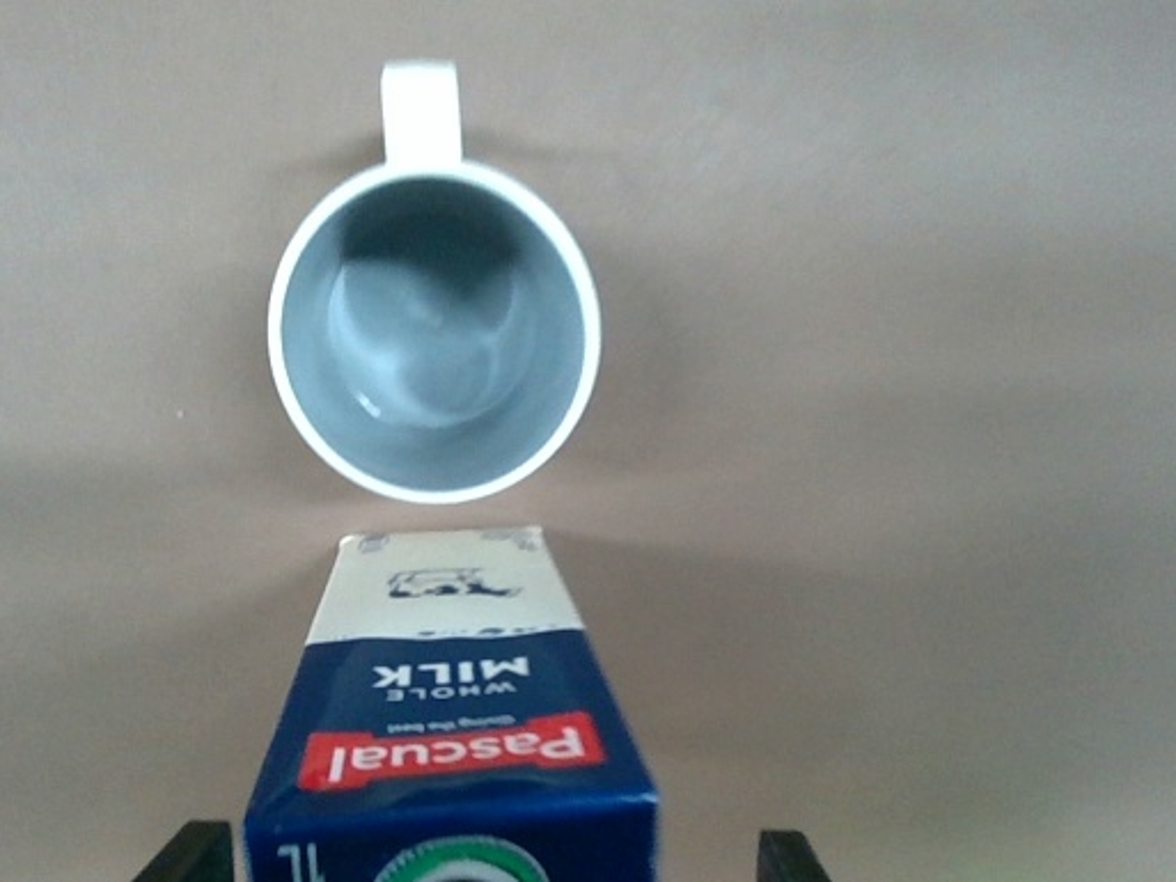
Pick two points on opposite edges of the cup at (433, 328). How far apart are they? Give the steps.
Actual size ≈ 8.2 cm
Opposite edges: (334, 188), (533, 471)
Apparent size = √((533 − 334)² + (471 − 188)²) = 346 px
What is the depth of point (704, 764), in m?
0.374
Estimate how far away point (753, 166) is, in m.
0.311
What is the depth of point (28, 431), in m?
0.303
